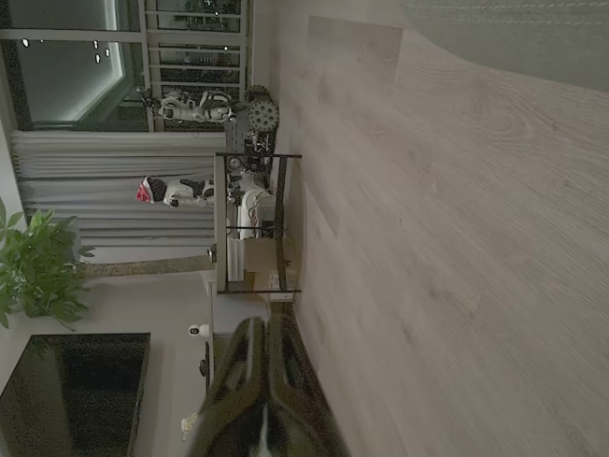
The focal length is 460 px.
Q: Please give distance of the shelf rack @ (254, 218) from the potted plant @ (35, 269).
A: Approximately 1.55 metres.
Q: Please give distance of the spot at pixel (323, 234) from the dark screen @ (58, 425).
A: Approximately 1.59 metres.
Q: Please give distance of the spot at pixel (368, 24) from the spot at pixel (108, 335).
A: Approximately 2.25 metres.
Q: Please give distance of the spot at pixel (186, 241) from the spot at pixel (58, 442).
A: Approximately 2.07 metres.
Q: Please give distance of the spot at pixel (140, 293) from the spot at pixel (154, 4).
A: Approximately 2.20 metres.
Q: Need the closer of the potted plant @ (35, 269) and the dark screen @ (58, 425) to the camera.
A: The dark screen.
Q: Depth estimate for the spot at pixel (368, 24), please.
A: Approximately 1.46 metres.
